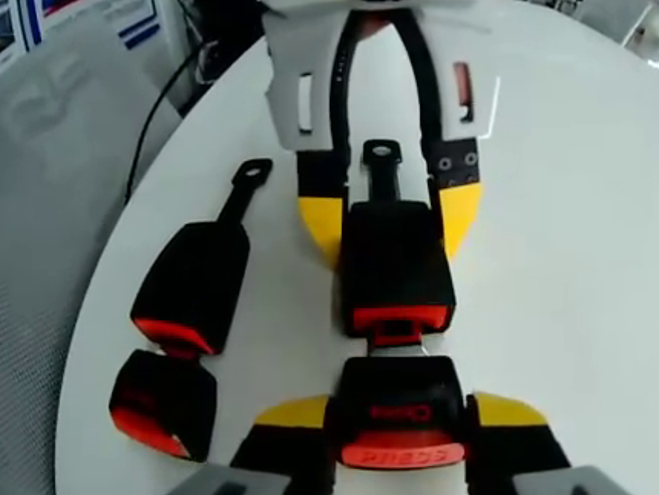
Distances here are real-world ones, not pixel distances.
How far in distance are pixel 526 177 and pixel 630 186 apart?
12.3 cm

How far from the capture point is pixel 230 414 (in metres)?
0.140

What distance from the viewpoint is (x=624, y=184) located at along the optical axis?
0.664 feet

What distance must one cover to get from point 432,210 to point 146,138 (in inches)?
12.30

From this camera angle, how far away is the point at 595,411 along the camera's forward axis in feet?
0.353

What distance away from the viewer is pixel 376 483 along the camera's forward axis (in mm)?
112

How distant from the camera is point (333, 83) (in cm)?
12.5

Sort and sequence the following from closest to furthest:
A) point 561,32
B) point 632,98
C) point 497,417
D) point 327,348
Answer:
point 497,417
point 327,348
point 632,98
point 561,32

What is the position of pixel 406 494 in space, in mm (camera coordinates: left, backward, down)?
(-28, -107, 106)

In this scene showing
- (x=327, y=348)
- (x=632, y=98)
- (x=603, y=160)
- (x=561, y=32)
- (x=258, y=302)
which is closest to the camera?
(x=327, y=348)

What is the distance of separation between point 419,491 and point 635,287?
0.188 m

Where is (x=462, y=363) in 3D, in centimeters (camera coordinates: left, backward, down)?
(-6.3, -14.1, 5.7)

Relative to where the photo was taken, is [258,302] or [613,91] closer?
[258,302]

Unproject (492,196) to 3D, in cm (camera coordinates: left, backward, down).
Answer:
(-11.4, -20.7, -3.7)

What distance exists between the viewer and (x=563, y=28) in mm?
655

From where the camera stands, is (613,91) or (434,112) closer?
(434,112)

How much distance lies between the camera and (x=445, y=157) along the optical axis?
0.134m

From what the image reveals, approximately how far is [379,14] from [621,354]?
0.218m

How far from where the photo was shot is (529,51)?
17.07 inches

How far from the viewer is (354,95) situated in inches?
12.58

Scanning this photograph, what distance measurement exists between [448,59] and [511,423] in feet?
0.448

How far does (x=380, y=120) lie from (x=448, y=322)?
0.210m

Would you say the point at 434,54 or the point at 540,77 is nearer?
the point at 434,54
